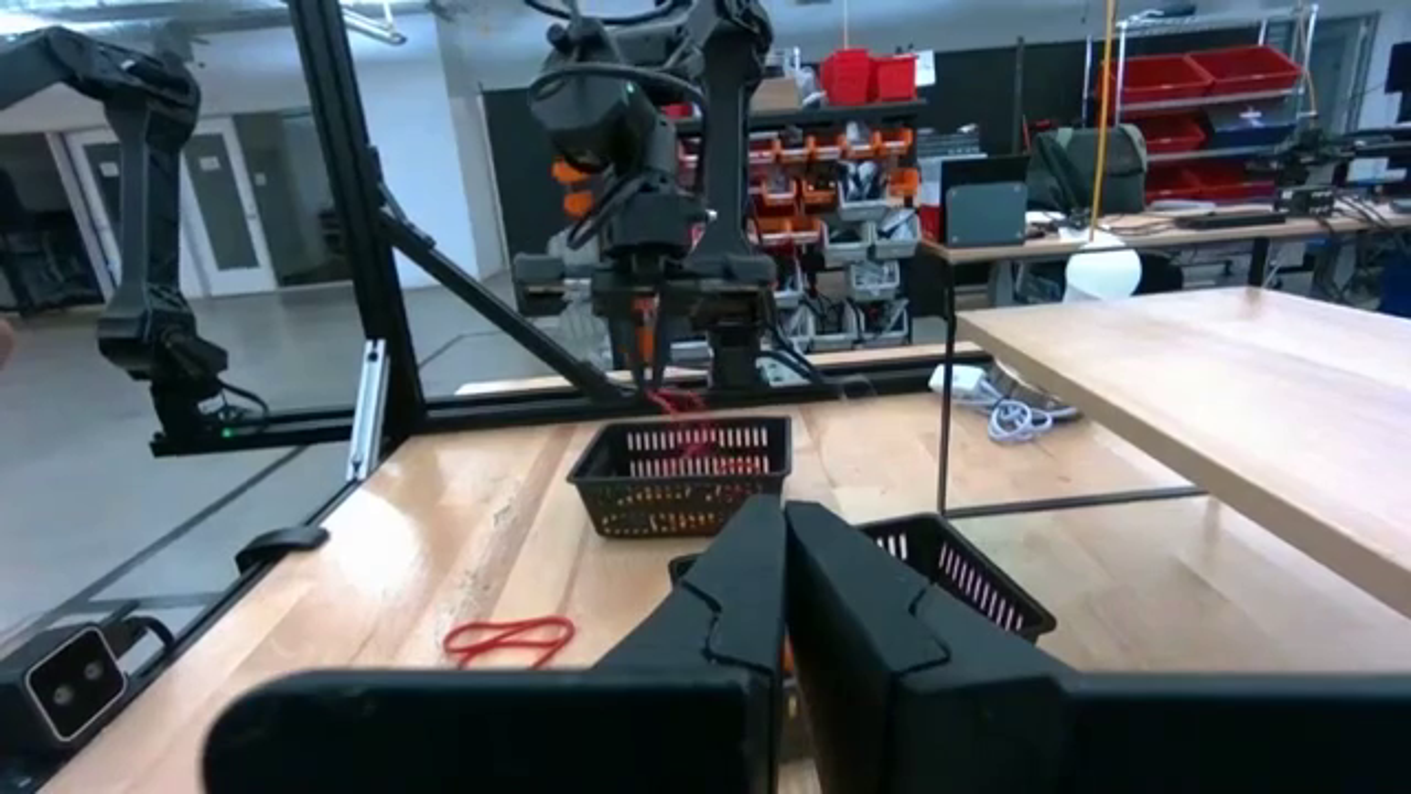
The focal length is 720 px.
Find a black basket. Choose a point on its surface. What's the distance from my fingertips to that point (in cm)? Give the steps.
Where the fingertips would meet: pixel (778, 522), depth ≈ 10.9 cm
Black basket: pixel (649, 481), depth ≈ 49.4 cm
Forward = object depth - fingertip depth = 49.4 - 10.9 = 38.5 cm
Right of the fingertips ≈ -5.2 cm
Down from the fingertips ≈ 3.7 cm
Distance = √(forward² + right² + down²) = √(38.5² + (-5.2)² + 3.7²) = 39.0 cm
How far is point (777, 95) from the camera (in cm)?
218.8
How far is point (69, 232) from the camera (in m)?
4.214
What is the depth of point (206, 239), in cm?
423.8
